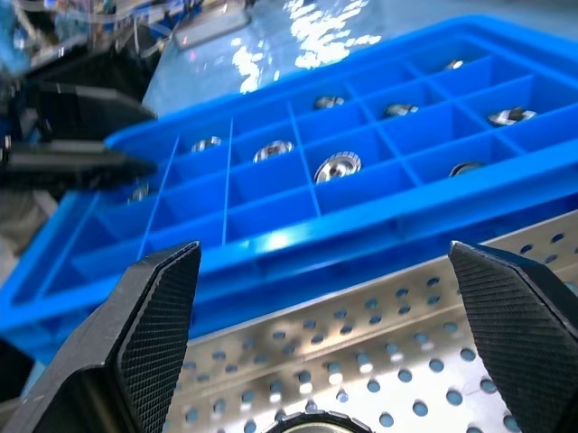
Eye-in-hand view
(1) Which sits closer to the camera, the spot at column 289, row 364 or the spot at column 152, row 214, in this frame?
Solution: The spot at column 289, row 364
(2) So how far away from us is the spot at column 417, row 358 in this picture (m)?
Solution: 0.160 m
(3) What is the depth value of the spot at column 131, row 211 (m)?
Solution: 0.257 m
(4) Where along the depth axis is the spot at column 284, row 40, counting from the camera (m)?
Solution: 0.623 m
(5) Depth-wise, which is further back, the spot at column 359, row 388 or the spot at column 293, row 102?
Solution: The spot at column 293, row 102
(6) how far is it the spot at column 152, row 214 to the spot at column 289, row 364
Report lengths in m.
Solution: 0.135 m
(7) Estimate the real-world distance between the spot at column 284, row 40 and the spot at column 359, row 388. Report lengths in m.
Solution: 0.604 m
